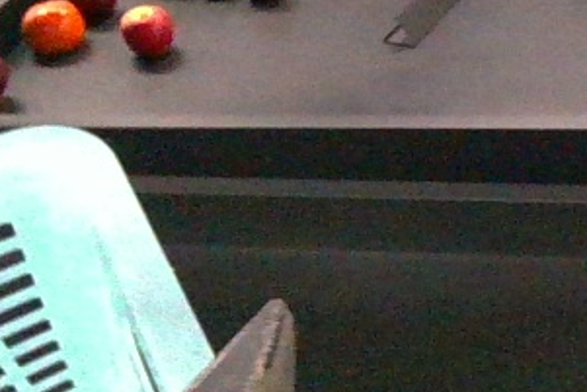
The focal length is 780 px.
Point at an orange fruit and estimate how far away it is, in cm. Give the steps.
Location: (55, 28)
Opposite edges: (23, 37), (85, 19)
Apparent size = √((85 - 23)² + (37 - 19)²) = 65 px
Real size ≈ 8.9 cm
Distance = focal length · real size / apparent size = 780 · 8.9 / 65 = 106.8 cm
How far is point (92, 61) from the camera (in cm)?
110.2
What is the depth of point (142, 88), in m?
1.03
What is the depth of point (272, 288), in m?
0.72
